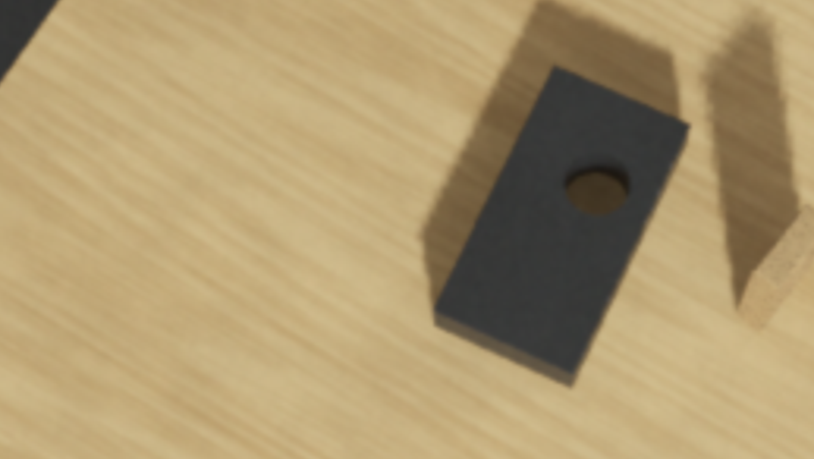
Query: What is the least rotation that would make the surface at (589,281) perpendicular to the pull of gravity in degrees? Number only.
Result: 0
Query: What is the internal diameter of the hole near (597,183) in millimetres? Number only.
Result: 26
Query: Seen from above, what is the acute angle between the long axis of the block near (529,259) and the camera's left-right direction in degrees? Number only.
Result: 64
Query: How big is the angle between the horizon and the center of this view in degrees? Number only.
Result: 72
